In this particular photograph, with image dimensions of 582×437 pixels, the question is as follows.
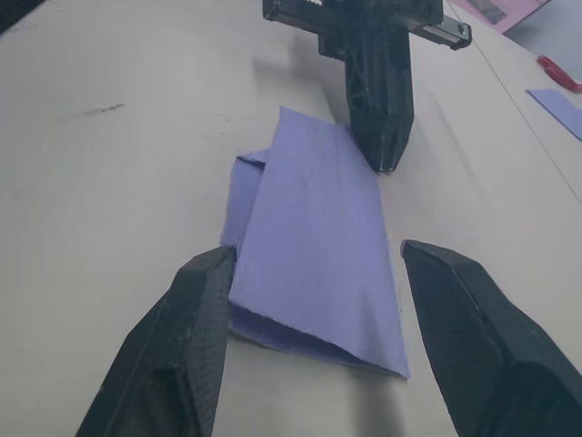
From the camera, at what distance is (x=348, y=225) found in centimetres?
13.9

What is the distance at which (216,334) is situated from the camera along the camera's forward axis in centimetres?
7.8

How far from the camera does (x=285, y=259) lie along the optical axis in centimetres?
11.2

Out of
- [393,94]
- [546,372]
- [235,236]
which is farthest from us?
[393,94]

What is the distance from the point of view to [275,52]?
190 mm

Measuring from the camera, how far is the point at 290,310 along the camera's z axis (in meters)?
0.102

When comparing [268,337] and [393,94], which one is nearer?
[268,337]

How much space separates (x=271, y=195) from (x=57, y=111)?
0.244 ft

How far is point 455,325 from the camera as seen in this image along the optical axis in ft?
0.233

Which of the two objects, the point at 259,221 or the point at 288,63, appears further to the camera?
the point at 288,63

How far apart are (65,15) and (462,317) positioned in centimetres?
17.3

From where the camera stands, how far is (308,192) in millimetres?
139

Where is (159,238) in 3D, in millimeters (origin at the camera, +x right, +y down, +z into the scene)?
(-37, 7, 101)

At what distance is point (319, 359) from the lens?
0.342 ft

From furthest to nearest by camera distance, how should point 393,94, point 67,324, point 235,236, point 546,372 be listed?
point 393,94
point 235,236
point 67,324
point 546,372

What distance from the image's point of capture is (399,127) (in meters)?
0.171

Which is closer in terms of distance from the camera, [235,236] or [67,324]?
[67,324]

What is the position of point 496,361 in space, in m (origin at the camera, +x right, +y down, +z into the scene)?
(0.035, 0.025, 0.060)

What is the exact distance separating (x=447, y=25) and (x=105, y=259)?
7.58 inches

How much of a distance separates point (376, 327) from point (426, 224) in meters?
0.072

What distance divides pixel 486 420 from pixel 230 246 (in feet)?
0.241

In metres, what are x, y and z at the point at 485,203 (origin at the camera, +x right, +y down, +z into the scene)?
(0.117, -0.007, 0.212)
